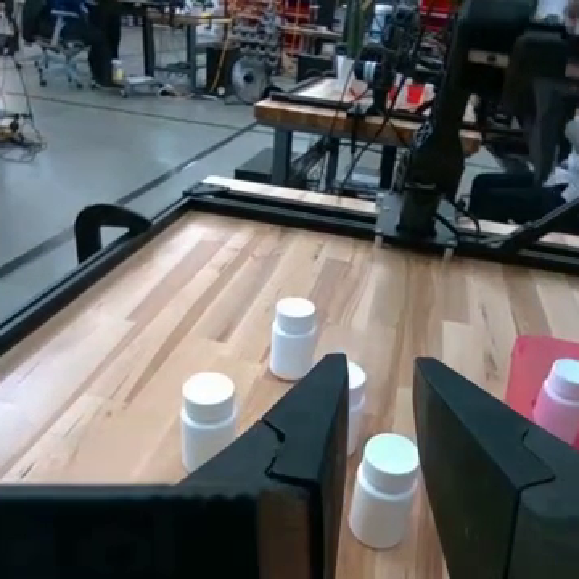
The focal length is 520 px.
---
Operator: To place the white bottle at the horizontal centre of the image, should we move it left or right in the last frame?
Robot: Left
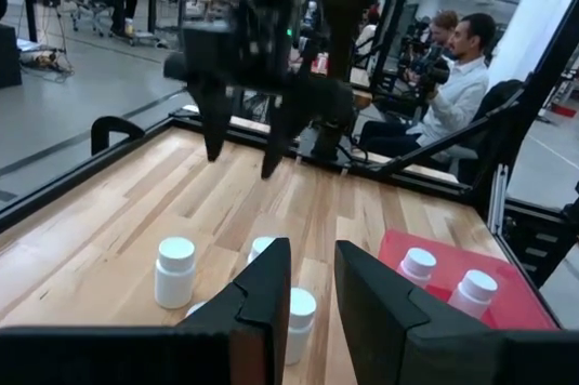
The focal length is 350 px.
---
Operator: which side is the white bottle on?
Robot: Left
